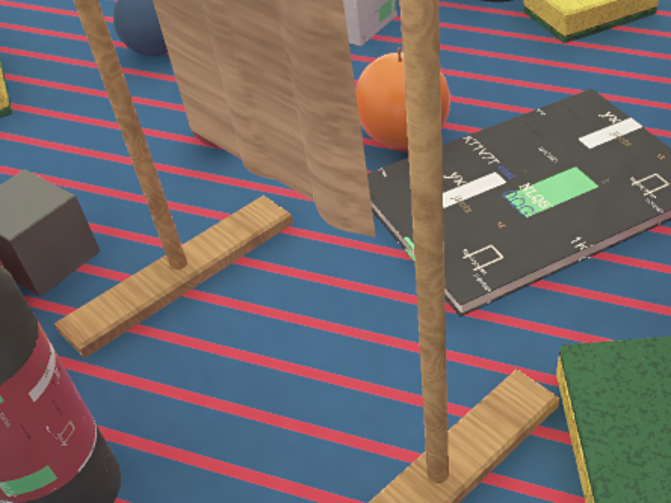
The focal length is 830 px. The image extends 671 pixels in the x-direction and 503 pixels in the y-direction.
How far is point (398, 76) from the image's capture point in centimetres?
58.4

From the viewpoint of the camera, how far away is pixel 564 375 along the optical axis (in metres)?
0.43

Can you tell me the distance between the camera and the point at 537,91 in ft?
2.18

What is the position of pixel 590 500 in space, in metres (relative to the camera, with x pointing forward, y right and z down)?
(0.385, 0.123, 0.121)

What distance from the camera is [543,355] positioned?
1.540 feet

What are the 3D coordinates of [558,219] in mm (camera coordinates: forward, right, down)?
(536, 146, -21)

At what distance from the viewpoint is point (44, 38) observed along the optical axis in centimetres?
79.6

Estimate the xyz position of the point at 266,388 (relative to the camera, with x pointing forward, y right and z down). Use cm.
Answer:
(47.5, -3.9, 7.8)

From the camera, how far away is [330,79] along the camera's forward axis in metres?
0.32

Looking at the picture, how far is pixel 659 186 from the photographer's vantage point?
0.55 meters

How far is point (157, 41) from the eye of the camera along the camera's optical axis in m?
0.73

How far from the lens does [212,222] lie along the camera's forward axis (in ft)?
1.92
